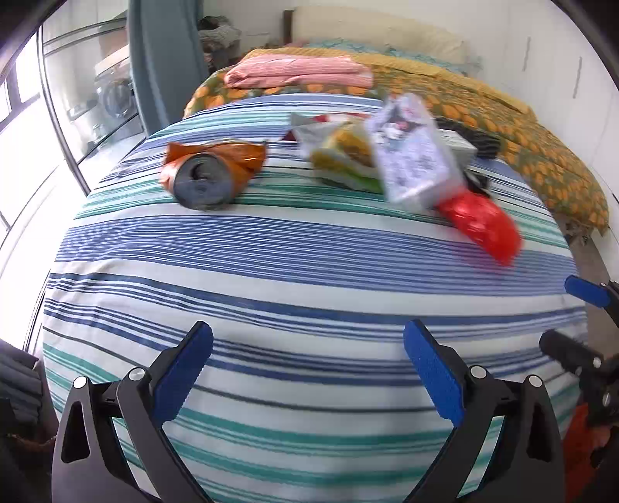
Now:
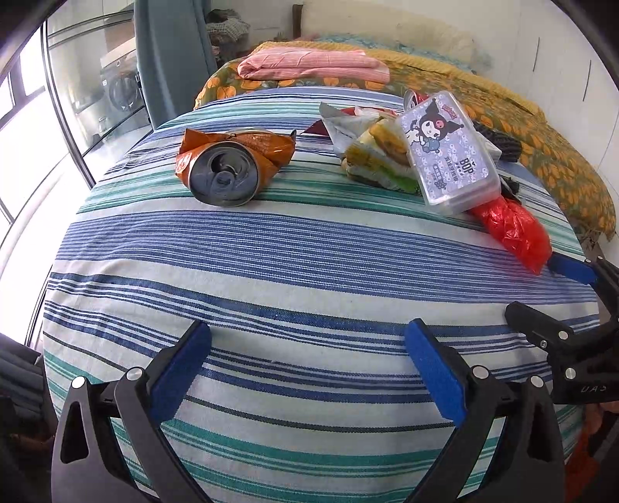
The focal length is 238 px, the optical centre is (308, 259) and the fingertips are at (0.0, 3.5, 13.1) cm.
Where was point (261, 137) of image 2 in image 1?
[236, 147]
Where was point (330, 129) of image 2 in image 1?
[300, 136]
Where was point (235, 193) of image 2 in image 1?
[211, 199]
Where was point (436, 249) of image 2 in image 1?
[398, 243]
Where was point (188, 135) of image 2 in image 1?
[170, 147]
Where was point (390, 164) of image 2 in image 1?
[354, 166]
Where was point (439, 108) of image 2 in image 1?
[401, 109]
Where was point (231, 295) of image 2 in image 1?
[208, 287]
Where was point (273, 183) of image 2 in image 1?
[248, 188]
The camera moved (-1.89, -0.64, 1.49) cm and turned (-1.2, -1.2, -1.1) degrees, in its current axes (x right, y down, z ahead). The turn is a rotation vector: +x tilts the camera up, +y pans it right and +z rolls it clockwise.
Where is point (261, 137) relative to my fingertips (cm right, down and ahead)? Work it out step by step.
In image 1: (236, 147)
Lens distortion: too large to triangulate
Depth ≈ 15.9 cm
Right of the camera ≈ -3.5 cm
Down from the camera ≈ -9.1 cm
Offset = (right, down, depth) - fingertips = (-3.5, -9.1, 15.9) - (0.0, 3.5, 13.1) = (-3.5, -12.6, 2.8) cm
Between the fingers? no
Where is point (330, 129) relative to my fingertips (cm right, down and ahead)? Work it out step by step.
In image 1: (300, 136)
Lens distortion: too large to triangulate
Depth ≈ 17.3 cm
Right of the camera ≈ 1.8 cm
Down from the camera ≈ -10.7 cm
Offset = (right, down, depth) - fingertips = (1.8, -10.7, 17.3) - (0.0, 3.5, 13.1) = (1.8, -14.2, 4.2) cm
Between the fingers? no
